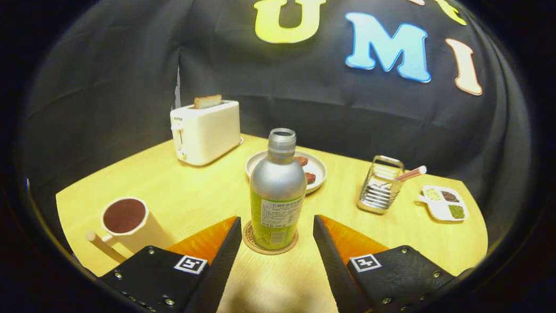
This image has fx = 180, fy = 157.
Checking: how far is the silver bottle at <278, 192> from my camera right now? around 15.9 centimetres
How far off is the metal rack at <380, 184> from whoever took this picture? around 28.3 centimetres
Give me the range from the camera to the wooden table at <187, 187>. around 37.4 centimetres
